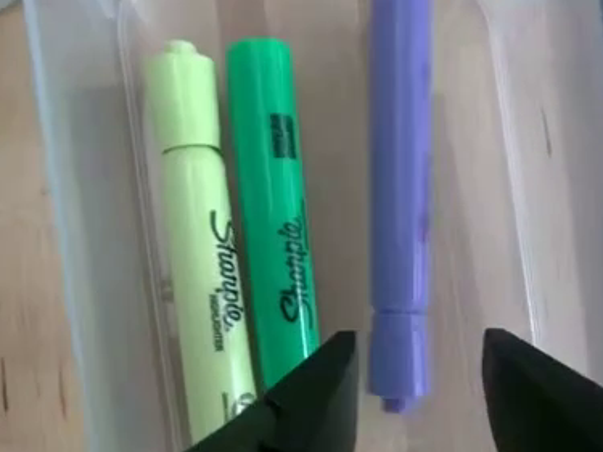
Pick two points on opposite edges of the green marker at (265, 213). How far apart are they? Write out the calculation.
True size ≈ 1.6 cm
Opposite edges: (242, 216), (304, 210)
Apparent size = √((304 - 242)² + (216 - 210)²) = 62 px
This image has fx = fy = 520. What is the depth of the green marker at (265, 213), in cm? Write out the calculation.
Depth = focal length · true size / apparent size = 520 · 1.6 / 62 = 13.4 cm
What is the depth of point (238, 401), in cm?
13.2
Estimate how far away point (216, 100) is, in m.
0.14
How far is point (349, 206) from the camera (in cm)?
16.1
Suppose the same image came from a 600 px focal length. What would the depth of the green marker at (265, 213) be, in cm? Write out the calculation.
Depth = focal length · true size / apparent size = 600 · 1.6 / 62 = 15.5 cm
